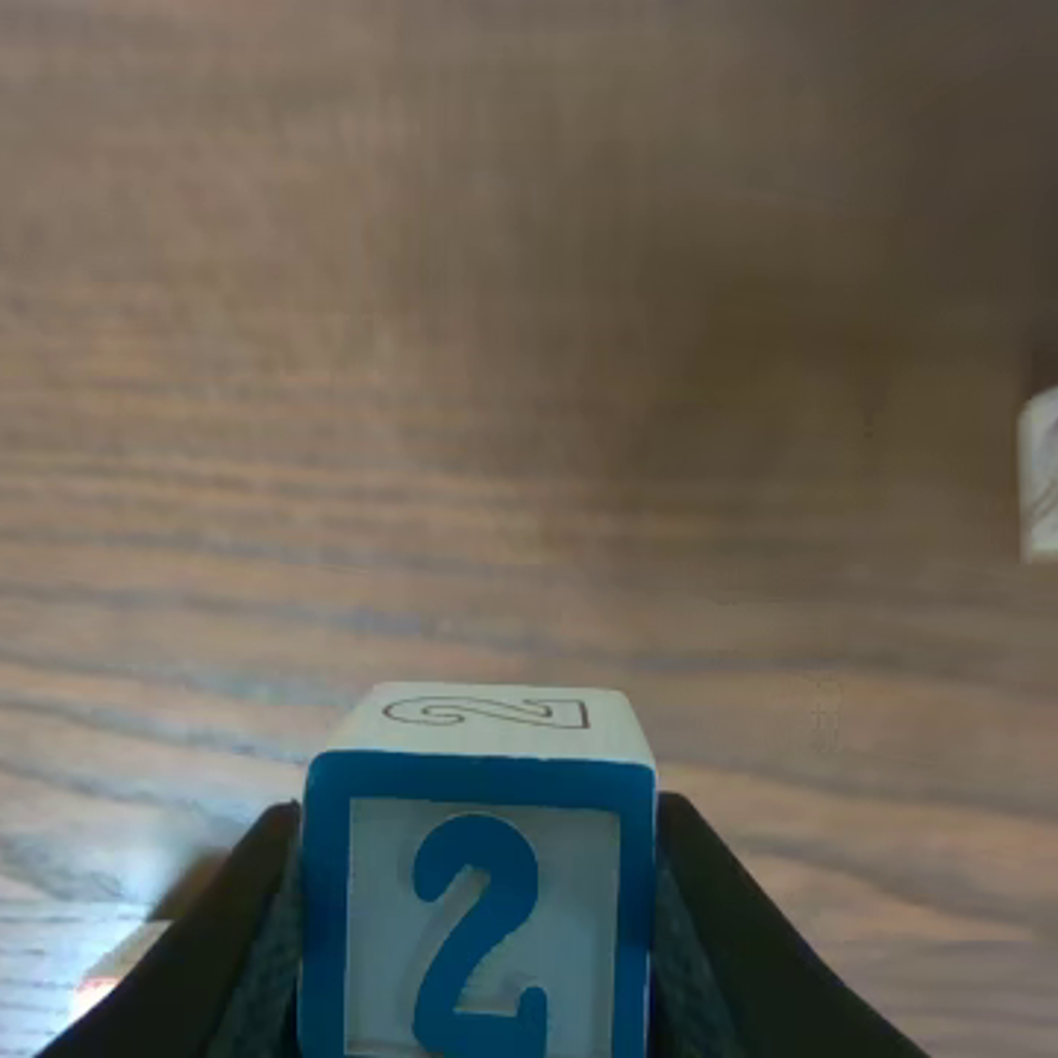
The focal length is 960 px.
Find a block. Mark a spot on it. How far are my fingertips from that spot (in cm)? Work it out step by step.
Where the fingertips would meet: at (456, 875), depth ≈ 9.5 cm
Block: at (477, 856), depth ≈ 7.7 cm
Ahead = object depth - fingertip depth = 7.7 - 9.5 = -1.8 cm
Right of the fingertips ≈ 0.2 cm
Down from the fingertips ≈ -0.8 cm
Straight-line distance = sqrt(ahead^2 + right^2 + down^2) = sqrt((-1.8)^2 + 0.2^2 + (-0.8)^2) = 2.0 cm
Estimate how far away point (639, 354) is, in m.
0.197
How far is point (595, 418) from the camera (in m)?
0.196
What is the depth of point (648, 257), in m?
0.198
